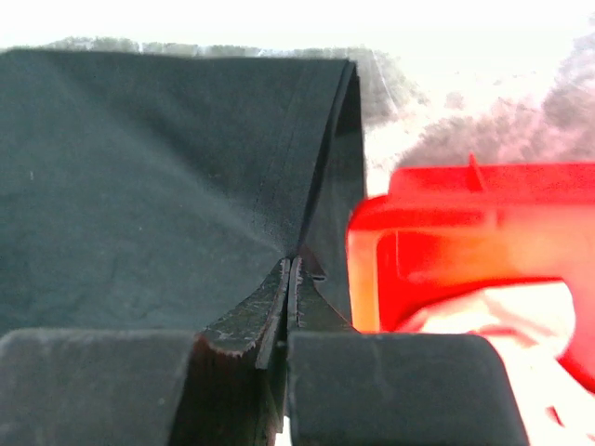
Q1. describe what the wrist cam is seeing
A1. A dark folded cloth lies on a pale, mottled surface beside a red plastic container with something whitish in it, with the black gripper fingers at the bottom.

Q2. Tell me the distance from the viewpoint to point 59,149.
A2. roughly 0.275 m

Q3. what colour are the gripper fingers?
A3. Black or dark grey

Q4. Estimate depth: point 199,282.
A4. roughly 0.314 m

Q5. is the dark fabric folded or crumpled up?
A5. It's folded, lying mostly flat with a layer turned over at its right edge.

Q6. What's the distance to the point near 321,139 from the camera position?
A6. roughly 0.208 m

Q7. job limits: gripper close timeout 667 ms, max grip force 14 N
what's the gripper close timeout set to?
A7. The gripper close timeout is 667 ms.

